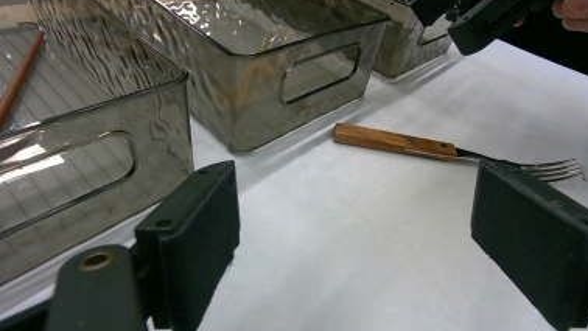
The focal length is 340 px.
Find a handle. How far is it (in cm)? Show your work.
Location: (350, 135)
Edge pixels: (333, 131), (455, 153)
Apparent size = √((455 − 333)² + (153 − 131)²) = 124 px
Real size ≈ 9.9 cm
Depth = focal length × real size / apparent size = 340 × 9.9 / 124 = 27.1 cm
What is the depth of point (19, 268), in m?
0.149
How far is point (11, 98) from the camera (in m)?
0.227
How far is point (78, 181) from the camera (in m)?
0.195
